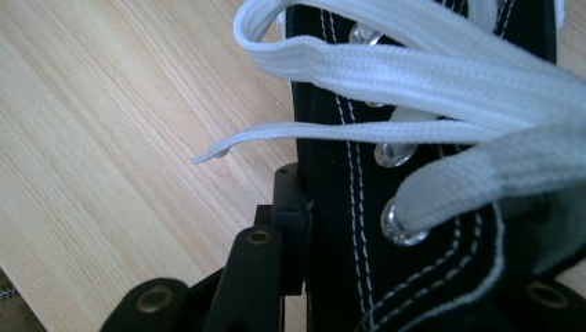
The estimated depth of point (96, 277) from the camera is 0.145 m.
The scene depth at point (144, 68) is 0.144 m.
Looking through the camera, point (152, 136) is about 0.142 m away.
The camera's distance to point (158, 108) comes out to 0.142 m.
Measured from the camera, point (14, 147) is 0.155 m away.
The depth of point (177, 215) is 0.139 m.
The camera's distance to point (69, 101) comes out to 0.150 m.
